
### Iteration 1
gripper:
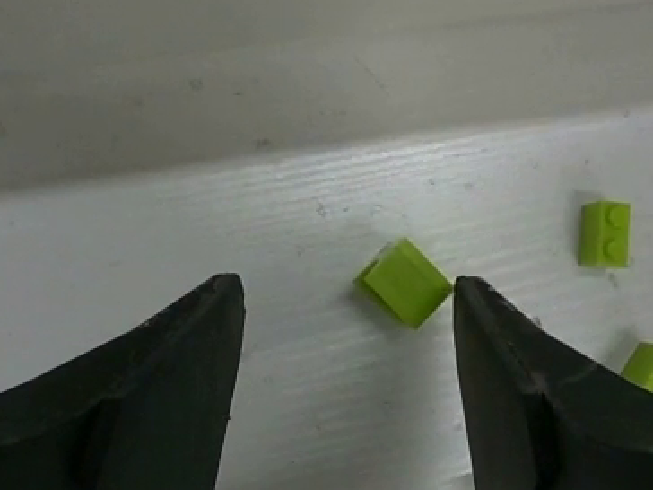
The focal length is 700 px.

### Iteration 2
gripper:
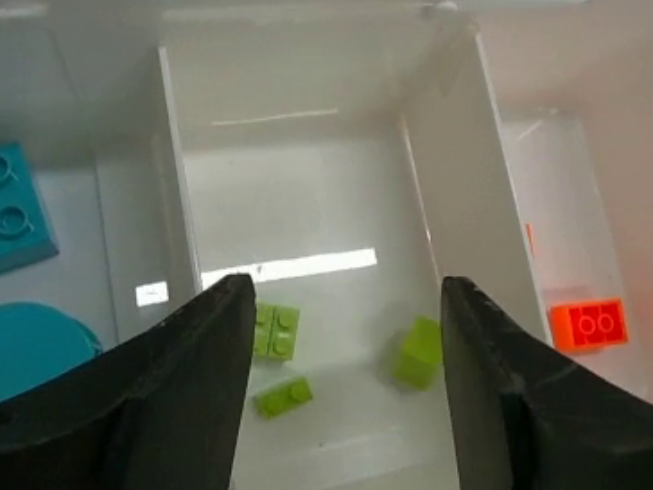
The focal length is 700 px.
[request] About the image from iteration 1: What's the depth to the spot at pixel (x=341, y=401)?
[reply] Estimated at 16.1 centimetres.
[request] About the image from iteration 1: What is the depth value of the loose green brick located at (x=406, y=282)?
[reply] 14.9 centimetres from the camera.
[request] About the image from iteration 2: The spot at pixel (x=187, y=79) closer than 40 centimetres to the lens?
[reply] Yep.
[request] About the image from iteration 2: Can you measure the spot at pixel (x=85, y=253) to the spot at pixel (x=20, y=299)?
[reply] approx 2.2 centimetres
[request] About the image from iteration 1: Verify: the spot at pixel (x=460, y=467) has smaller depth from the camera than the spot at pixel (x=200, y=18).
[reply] Nope.
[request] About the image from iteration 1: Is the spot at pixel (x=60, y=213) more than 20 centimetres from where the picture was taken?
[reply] Nope.
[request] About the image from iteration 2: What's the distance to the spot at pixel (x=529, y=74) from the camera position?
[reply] It's about 23.5 centimetres away.
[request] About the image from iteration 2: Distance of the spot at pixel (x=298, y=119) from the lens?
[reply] About 23.6 centimetres.
